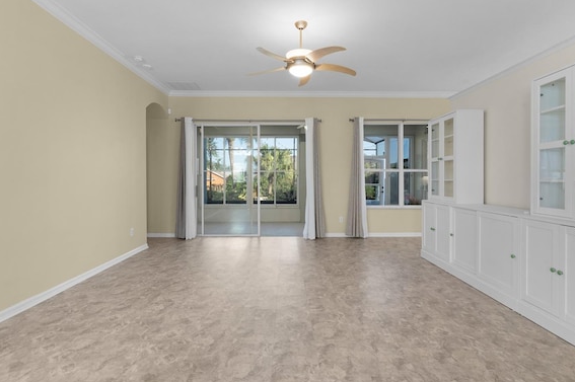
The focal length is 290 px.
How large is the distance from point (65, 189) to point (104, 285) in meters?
1.16

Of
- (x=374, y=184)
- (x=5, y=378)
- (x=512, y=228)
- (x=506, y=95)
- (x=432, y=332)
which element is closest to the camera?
(x=5, y=378)

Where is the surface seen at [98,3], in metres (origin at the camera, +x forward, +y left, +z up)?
(2.91, 1.91, 1.91)

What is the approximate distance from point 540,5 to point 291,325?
154 inches

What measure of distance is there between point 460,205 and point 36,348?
173 inches

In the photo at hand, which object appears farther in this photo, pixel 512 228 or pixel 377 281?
pixel 377 281

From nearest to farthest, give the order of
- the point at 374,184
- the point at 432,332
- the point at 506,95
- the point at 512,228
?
the point at 432,332
the point at 512,228
the point at 506,95
the point at 374,184

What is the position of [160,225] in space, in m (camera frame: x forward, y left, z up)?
(6.06, 2.62, -0.71)

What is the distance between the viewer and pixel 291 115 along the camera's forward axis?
5.95m

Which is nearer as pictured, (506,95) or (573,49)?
(573,49)

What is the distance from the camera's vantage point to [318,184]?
5.88m

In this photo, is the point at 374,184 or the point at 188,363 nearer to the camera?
the point at 188,363

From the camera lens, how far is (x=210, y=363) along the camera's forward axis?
78.1 inches

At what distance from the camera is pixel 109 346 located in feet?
7.17

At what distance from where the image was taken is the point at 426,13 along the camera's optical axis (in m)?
3.03

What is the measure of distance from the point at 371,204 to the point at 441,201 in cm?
216

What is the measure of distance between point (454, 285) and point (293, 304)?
1.94m

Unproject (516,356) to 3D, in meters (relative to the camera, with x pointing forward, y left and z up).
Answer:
(2.05, -1.61, -1.15)

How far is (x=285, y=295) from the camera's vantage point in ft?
10.2

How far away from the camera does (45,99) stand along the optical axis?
2.91 m

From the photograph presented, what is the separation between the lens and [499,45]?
3.72 metres

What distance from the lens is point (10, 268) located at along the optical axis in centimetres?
259

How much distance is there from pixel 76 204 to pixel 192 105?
10.5 ft
